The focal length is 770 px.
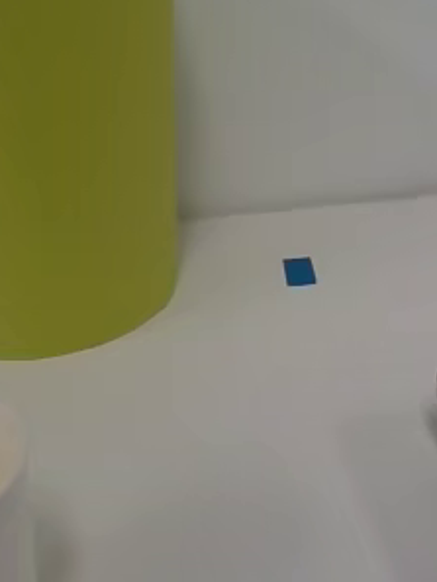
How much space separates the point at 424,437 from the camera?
35.1cm

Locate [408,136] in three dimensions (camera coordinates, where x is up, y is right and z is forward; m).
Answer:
(0.119, 0.145, 0.572)

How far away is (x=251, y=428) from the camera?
36.8cm

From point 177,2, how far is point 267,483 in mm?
334

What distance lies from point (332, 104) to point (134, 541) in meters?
0.357

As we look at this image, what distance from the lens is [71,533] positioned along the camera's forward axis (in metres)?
0.322

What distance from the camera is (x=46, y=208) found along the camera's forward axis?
1.290ft

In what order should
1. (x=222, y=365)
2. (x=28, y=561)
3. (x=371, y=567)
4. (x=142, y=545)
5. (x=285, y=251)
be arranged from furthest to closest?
(x=285, y=251)
(x=222, y=365)
(x=142, y=545)
(x=371, y=567)
(x=28, y=561)

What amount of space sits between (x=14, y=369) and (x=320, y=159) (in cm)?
27.8

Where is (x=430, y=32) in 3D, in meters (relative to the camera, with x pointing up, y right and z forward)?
(0.187, 0.153, 0.532)

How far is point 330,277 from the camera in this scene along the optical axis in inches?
19.28

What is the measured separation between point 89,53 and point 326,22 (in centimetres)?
22.8

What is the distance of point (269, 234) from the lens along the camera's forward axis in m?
0.553

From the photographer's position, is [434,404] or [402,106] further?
[402,106]

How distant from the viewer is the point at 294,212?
0.585 m

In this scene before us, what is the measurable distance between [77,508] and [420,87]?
387mm

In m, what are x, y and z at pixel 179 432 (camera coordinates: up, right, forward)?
(-0.066, -0.018, 0.372)

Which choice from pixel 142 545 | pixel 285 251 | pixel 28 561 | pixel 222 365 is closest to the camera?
pixel 28 561

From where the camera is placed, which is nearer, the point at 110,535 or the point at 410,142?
the point at 110,535

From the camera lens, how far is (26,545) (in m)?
0.254

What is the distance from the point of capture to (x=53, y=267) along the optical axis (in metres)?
0.412

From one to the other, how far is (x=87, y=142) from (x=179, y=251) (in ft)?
0.548

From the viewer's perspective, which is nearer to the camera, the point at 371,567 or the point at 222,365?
the point at 371,567
